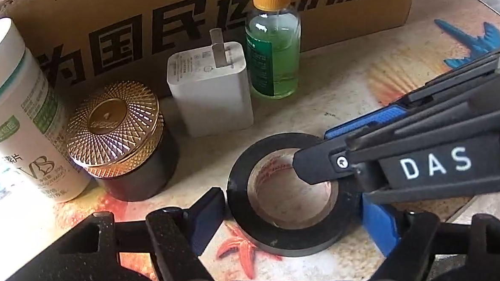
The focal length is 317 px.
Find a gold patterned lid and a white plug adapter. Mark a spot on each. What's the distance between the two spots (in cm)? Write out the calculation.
Gold patterned lid: at (119, 138), depth ≈ 13.9 cm
White plug adapter: at (210, 90), depth ≈ 16.5 cm
Offset in the image plane ≈ 4.8 cm
Depth offset = 16.5 − 13.9 = 2.6 cm
Distance = √(offset in the image plane² + depth offset²) = √(4.8² + 2.6²) = 5.5 cm
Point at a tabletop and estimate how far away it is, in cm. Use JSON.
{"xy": [374, 85], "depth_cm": 22.3}
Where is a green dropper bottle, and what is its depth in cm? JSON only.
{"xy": [274, 44], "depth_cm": 17.7}
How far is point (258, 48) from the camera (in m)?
0.18
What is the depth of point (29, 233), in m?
0.14
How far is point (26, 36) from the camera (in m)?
0.13
